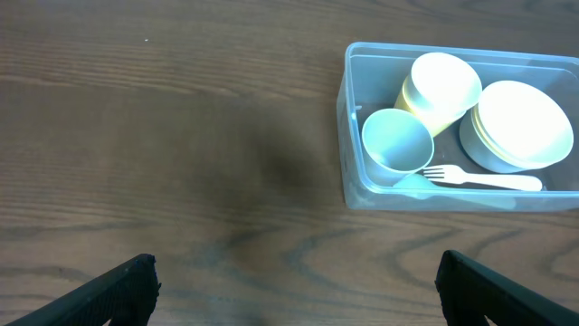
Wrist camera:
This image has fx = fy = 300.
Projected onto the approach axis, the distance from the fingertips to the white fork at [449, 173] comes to 261 millimeters.
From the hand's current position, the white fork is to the right.
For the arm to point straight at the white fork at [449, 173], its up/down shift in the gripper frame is 104 millimeters down.
